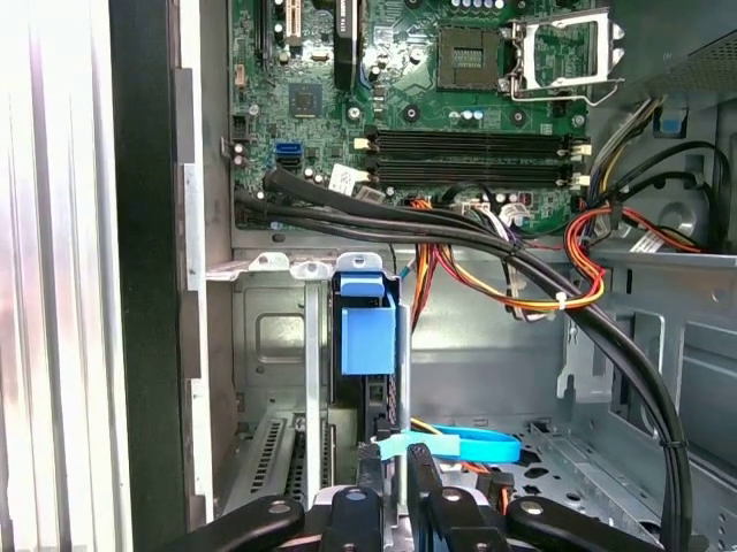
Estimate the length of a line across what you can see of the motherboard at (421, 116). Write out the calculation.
True span ≈ 24.3 cm
Opposite edges: (232, 116), (585, 116)
Span in the image = 585 - 232 = 353 px
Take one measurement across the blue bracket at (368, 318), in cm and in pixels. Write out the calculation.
True span ≈ 4.0 cm
Opposite edges: (368, 272), (369, 375)
Span in the image = √((369 - 368)² + (375 - 272)²) = 103 px
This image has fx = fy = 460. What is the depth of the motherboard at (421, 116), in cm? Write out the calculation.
Distance from the camera = focal length × true span / span in the image = 460 × 24.3 / 353 = 31.7 cm
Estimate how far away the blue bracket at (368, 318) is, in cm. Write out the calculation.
Distance from the camera = focal length × true span / span in the image = 460 × 4.0 / 103 = 17.9 cm
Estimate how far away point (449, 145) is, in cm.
30.9
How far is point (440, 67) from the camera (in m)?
0.308
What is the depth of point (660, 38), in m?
0.259
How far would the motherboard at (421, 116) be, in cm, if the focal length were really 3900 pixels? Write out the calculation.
Distance from the camera = focal length × true span / span in the image = 3900 × 24.3 / 353 = 268.5 cm
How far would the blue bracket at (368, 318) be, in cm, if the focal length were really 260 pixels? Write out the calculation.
Distance from the camera = focal length × true span / span in the image = 260 × 4.0 / 103 = 10.1 cm
